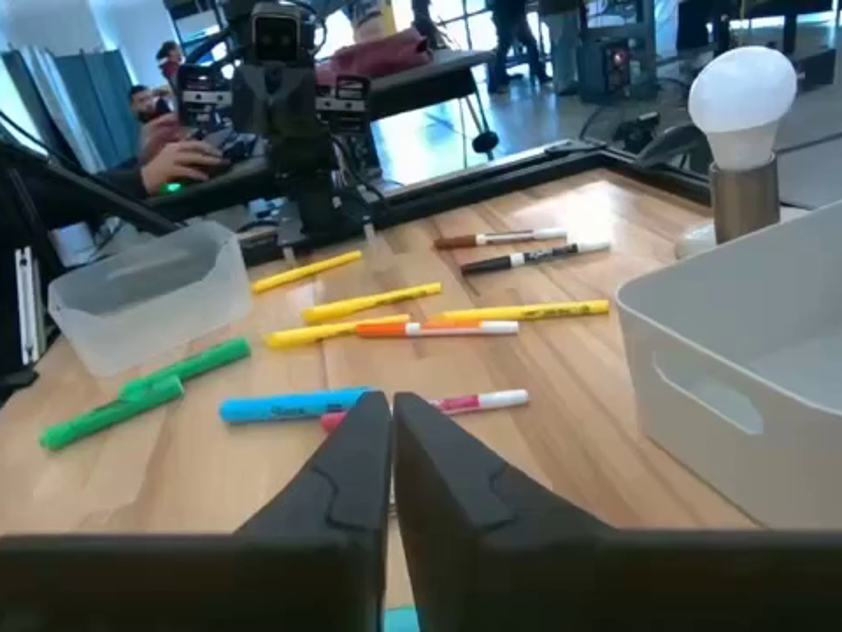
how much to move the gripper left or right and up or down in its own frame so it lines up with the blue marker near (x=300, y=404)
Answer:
Left by 3.7 centimetres, then down by 14.2 centimetres
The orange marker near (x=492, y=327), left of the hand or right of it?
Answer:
Right
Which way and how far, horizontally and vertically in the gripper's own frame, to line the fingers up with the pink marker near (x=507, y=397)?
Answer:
Right by 9.6 centimetres, then down by 11.6 centimetres
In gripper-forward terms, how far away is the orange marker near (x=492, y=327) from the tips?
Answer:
31.0 centimetres
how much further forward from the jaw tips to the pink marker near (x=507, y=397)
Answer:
22.3 centimetres
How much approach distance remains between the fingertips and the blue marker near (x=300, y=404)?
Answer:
26.0 centimetres
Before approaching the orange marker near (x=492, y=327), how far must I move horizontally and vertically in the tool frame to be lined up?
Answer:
Right by 10.7 centimetres, then down by 10.3 centimetres
